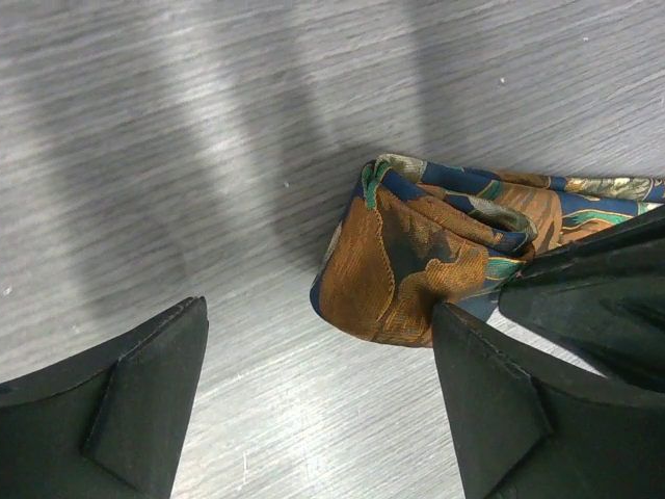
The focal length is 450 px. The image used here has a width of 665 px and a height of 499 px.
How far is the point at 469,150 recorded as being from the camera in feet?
0.60

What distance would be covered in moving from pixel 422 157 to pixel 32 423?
150mm

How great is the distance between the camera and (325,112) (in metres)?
0.15

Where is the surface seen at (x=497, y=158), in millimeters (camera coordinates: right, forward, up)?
(69, 190, 38)

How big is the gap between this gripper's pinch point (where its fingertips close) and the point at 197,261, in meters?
0.04

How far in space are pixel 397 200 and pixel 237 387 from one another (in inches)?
4.00

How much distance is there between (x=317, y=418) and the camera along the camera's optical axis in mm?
203

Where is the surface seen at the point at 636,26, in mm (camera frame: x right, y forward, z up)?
(132, 195, 97)

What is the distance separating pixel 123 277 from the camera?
0.476ft

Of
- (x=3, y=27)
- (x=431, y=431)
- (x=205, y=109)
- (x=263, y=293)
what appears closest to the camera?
(x=3, y=27)

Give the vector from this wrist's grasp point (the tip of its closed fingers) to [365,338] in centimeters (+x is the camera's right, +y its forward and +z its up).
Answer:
(1.5, -0.5, -1.0)

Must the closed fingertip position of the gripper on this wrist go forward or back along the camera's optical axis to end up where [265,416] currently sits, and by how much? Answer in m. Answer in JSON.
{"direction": "forward", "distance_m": 0.041}

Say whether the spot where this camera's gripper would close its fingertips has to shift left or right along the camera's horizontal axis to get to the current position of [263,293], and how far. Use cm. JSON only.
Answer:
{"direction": "left", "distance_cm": 2.1}

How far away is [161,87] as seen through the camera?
0.13m

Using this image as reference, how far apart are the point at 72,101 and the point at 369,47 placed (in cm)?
9.3

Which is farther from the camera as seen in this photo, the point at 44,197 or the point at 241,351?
the point at 241,351

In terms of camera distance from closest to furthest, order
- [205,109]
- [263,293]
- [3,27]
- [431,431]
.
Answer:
[3,27] < [205,109] < [263,293] < [431,431]

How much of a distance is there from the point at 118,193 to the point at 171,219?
1.8 cm

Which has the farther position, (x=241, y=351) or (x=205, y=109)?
(x=241, y=351)

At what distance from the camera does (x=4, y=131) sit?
0.388 ft

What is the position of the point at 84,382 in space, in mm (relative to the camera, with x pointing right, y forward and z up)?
(-42, 75, -23)

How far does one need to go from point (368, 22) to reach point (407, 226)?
70 millimetres

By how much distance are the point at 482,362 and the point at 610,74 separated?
0.17m

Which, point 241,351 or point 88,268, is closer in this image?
point 88,268

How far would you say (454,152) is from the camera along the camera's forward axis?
0.18 meters

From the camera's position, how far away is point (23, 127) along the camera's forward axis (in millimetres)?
120

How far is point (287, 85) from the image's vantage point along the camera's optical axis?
0.14 m
